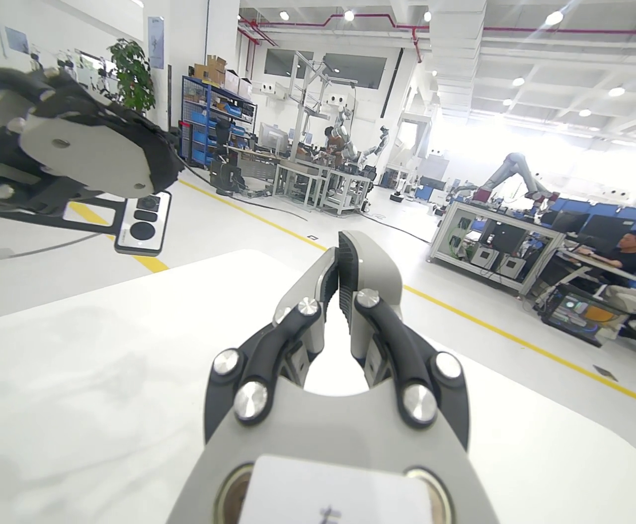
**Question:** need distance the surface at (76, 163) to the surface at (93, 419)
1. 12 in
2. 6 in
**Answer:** 1

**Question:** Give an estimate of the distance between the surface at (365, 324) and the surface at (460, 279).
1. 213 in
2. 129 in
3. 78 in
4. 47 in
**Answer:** 2

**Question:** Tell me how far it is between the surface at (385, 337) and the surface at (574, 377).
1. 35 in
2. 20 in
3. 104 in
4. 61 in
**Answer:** 3

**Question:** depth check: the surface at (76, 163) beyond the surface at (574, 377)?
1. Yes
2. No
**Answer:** 2

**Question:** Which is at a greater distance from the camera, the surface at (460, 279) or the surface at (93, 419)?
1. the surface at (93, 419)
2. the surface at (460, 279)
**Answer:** 2

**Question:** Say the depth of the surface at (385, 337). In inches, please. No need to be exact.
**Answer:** 3 in

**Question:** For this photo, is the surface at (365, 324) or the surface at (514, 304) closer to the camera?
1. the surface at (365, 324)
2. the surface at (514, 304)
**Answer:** 1

